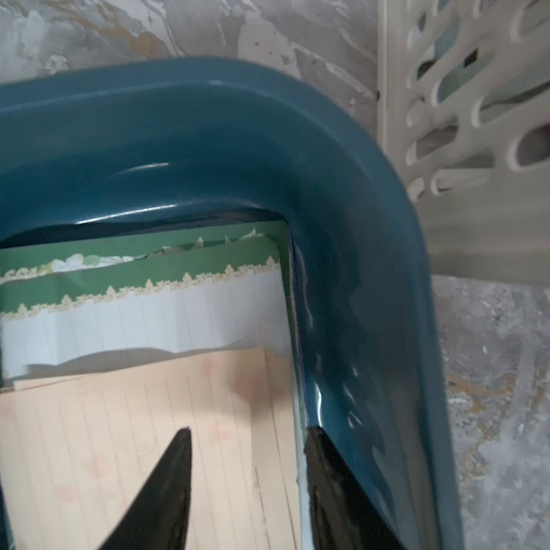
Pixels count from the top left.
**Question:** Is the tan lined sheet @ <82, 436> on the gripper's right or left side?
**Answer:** Left

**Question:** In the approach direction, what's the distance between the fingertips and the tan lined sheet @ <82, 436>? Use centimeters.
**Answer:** 0.9 cm

